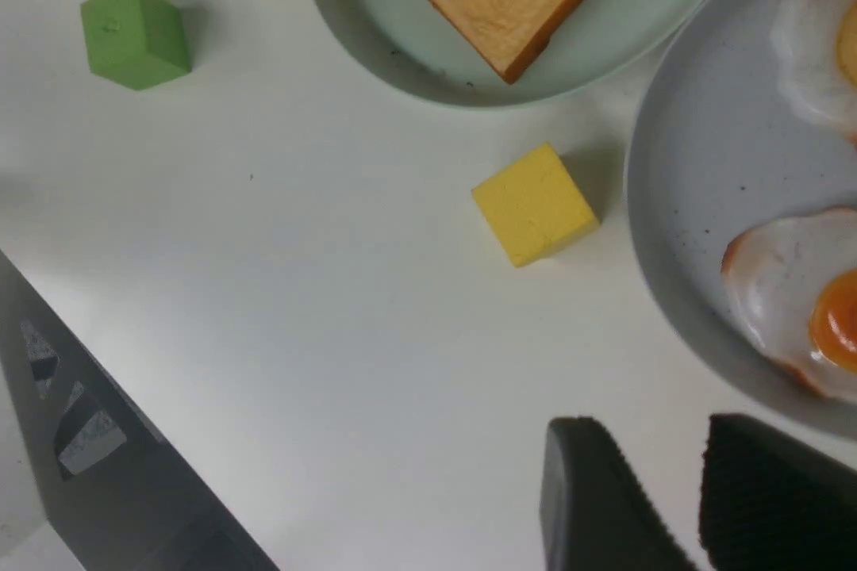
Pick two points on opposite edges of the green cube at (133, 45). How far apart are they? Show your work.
True size ≈ 4.8 cm
Edges: (86, 45), (187, 45)
Size in the image = 187 − 86 = 101 px
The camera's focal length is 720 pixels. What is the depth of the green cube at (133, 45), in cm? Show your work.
Distance from the camera = focal length × true size ÷ size in the image = 720 × 4.8 ÷ 101 = 34.2 cm
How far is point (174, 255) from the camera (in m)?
0.372
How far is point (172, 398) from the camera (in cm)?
37.4
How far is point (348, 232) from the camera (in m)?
0.338
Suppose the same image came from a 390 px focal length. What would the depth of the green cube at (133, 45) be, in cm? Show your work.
Distance from the camera = focal length × true size ÷ size in the image = 390 × 4.8 ÷ 101 = 18.5 cm
